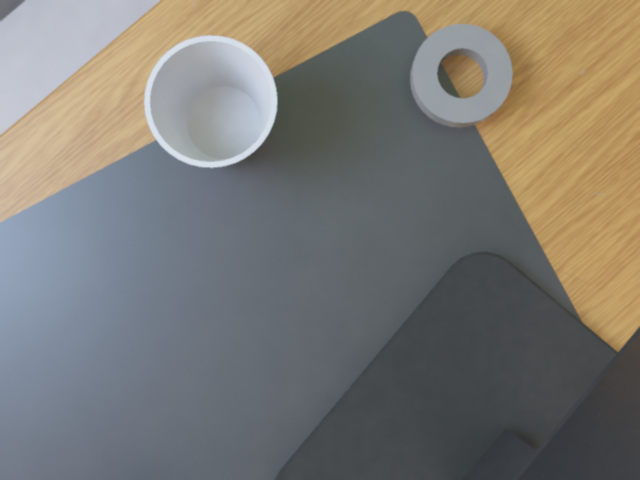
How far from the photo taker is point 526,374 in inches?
27.37

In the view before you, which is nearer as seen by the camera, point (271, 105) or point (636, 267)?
point (271, 105)

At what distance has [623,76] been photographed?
2.345 ft

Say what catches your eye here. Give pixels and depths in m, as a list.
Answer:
- cup (210, 101): 0.710 m

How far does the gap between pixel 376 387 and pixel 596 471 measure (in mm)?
257

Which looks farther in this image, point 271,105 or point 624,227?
point 624,227

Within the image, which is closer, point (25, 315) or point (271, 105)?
point (271, 105)

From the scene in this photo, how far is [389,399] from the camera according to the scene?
695 millimetres

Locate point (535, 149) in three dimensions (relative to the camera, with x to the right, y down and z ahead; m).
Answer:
(0.139, -0.058, 0.713)

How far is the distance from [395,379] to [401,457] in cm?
4.9

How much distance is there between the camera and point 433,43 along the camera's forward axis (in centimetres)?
69.6

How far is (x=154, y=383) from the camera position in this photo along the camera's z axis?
27.78 inches

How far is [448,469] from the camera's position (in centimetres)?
69.2

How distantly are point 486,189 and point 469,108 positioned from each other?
5.5cm

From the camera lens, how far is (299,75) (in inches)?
28.14

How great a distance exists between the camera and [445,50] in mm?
696

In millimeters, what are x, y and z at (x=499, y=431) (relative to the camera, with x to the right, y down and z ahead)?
(113, 120, 694)
